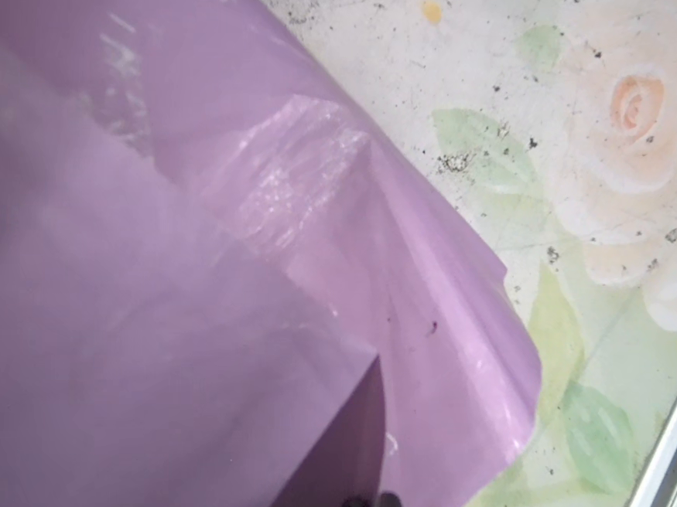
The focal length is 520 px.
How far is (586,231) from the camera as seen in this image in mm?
201

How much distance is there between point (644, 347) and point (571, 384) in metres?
0.039

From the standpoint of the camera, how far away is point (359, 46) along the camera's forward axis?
177mm

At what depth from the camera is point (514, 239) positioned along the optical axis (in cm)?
19.2

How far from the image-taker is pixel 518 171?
0.193 metres

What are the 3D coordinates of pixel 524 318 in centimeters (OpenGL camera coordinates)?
(7.1, -2.3, -19.3)

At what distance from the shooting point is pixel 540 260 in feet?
0.640

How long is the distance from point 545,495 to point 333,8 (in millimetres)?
183

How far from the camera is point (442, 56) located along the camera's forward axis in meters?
0.185

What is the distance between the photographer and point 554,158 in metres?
0.197

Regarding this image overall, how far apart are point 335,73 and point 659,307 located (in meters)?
0.160

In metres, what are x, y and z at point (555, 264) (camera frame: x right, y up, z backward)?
(0.084, -0.004, -0.197)

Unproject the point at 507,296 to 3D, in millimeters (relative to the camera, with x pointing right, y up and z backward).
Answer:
(63, -14, -191)

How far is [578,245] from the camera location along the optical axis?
0.199 metres

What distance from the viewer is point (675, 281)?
21.2cm

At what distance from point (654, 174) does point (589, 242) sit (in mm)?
44
